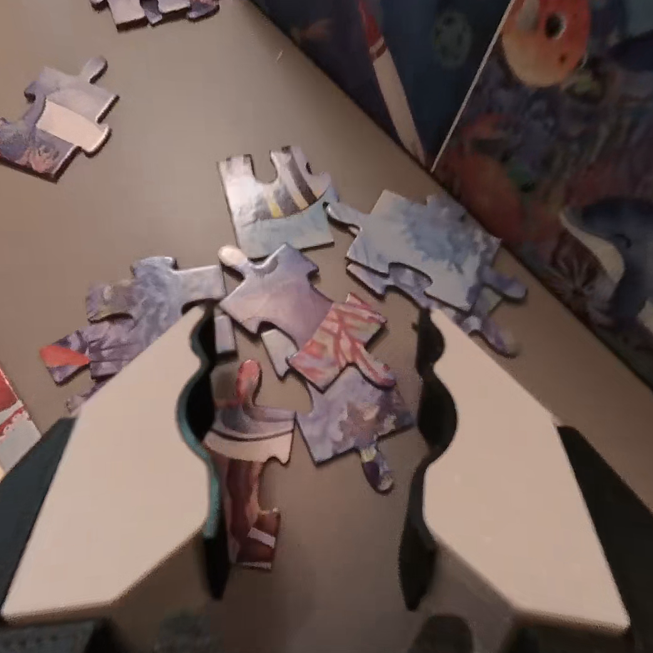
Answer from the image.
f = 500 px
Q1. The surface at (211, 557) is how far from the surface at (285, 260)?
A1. It's about 12.2 centimeters.

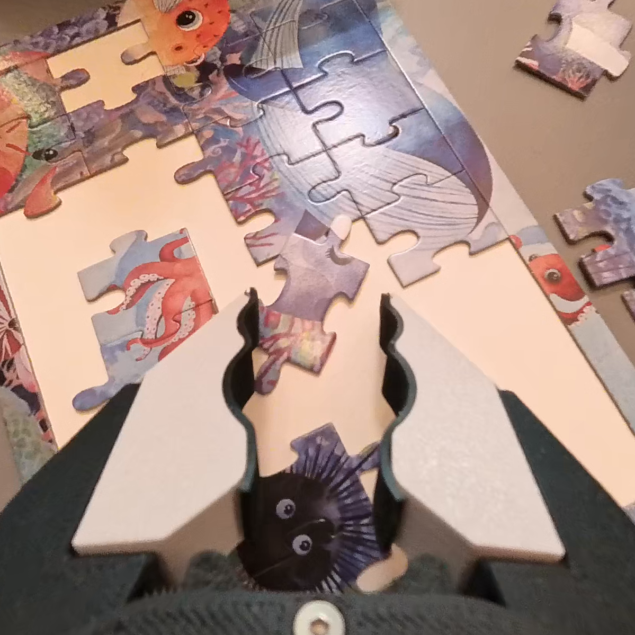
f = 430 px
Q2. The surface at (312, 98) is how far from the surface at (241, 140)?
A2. It's about 3.7 centimeters.

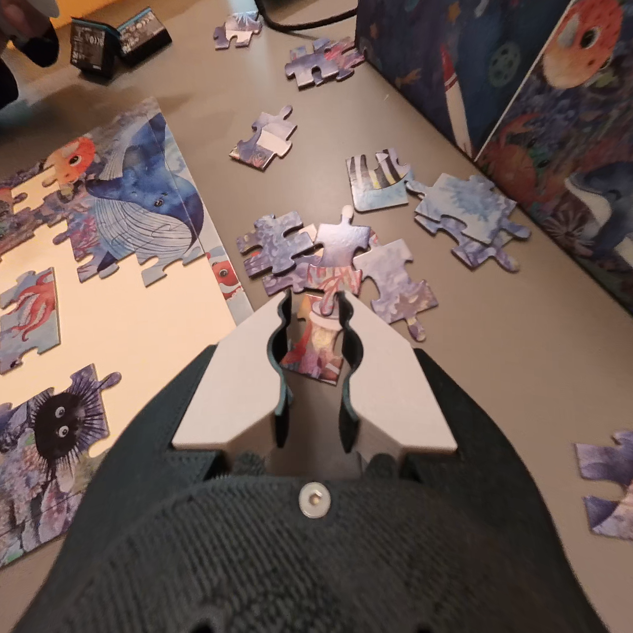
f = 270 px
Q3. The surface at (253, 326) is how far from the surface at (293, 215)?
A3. It's about 10.8 centimeters.

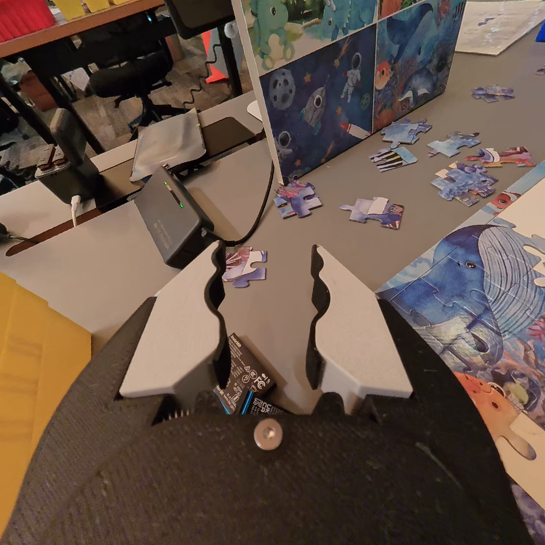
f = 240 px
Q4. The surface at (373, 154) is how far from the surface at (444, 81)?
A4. It's about 17.6 centimeters.

